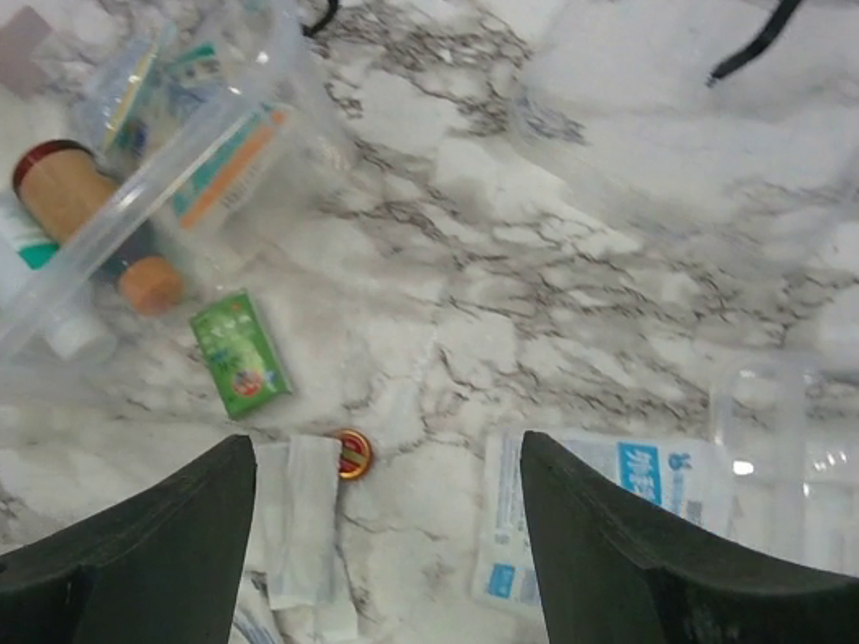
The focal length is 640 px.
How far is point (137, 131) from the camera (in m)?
0.332
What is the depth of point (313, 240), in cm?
34.9
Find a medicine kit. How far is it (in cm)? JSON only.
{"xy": [93, 173], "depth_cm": 33.1}
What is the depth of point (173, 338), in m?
0.354
